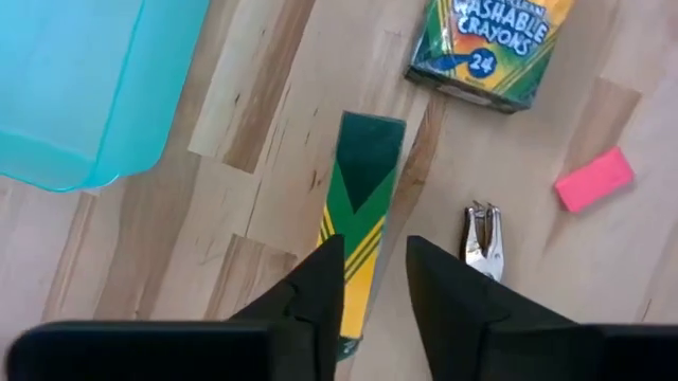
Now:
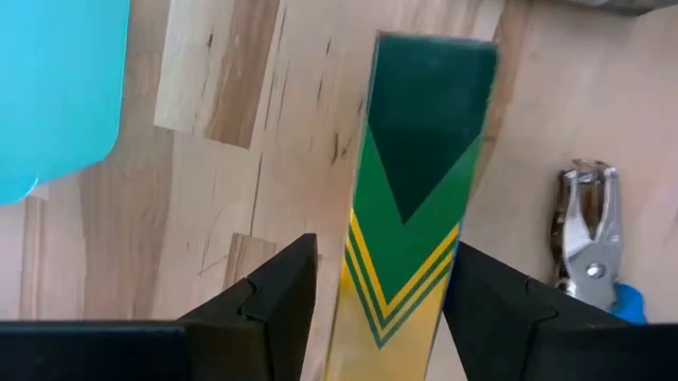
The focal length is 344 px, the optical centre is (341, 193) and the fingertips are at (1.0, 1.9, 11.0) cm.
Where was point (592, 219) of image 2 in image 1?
[485, 243]
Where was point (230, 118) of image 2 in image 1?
[243, 150]
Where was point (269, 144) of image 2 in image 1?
[268, 171]
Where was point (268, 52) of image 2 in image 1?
[275, 109]
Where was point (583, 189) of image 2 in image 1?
[479, 222]
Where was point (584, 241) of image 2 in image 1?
[479, 258]
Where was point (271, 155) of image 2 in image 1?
[268, 179]
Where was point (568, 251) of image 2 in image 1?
[468, 263]
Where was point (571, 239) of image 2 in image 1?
[470, 256]
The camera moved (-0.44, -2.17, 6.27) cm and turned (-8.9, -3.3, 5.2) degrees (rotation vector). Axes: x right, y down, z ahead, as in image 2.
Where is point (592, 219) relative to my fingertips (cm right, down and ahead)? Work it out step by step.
In image 1: (485, 243)
Lens distortion: small
With the camera's turn undone = (485, 243) rotated by (8.9, 3.3, -5.2) degrees = (509, 176)
Disparity in x = 509 - 592 = -83 px
Pixels from centre = 509 - 341 = 168 px
Depth = (focal length * move right - pixels from centre * move ahead) / disparity = (344 * (-0.44) - 168 * 6.27) / (-83) = (-151.36 - 1053.36) / (-83) = -1204.72 / (-83) = 14.5 cm
Right of the camera ≈ 10.8 cm
Down from the camera ≈ 1.1 cm
From the fingertips = (right, down, depth) - fingertips = (10.8, 1.1, 14.5) - (1.0, 1.9, 11.0) = (9.8, -0.8, 3.5) cm
Between the fingers? no
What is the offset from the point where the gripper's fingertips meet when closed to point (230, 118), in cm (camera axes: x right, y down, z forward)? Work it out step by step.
In image 1: (243, 150)
Lens distortion: small
With the camera's turn undone = (243, 150) rotated by (8.9, 3.3, -5.2) degrees = (256, 104)
Disparity in x = 256 - 230 = 26 px
Pixels from centre = 256 - 341 = -85 px
Depth = (focal length * move right - pixels from centre * move ahead) / disparity = (344 * (-0.44) - (-85) * 6.27) / 26 = (-151.36 - (-532.95)) / 26 = 381.59 / 26 = 14.7 cm
Right of the camera = (x - centre x) * depth / focal length = (230 - 341) * 14.7 / 344 = -4.7 cm
Down from the camera = (y - centre y) * depth / focal length = (118 - 193) * 14.7 / 344 = -3.2 cm
From the fingertips = (right, down, depth) - fingertips = (-4.7, -3.2, 14.7) - (1.0, 1.9, 11.0) = (-5.7, -5.1, 3.7) cm
Between the fingers? no
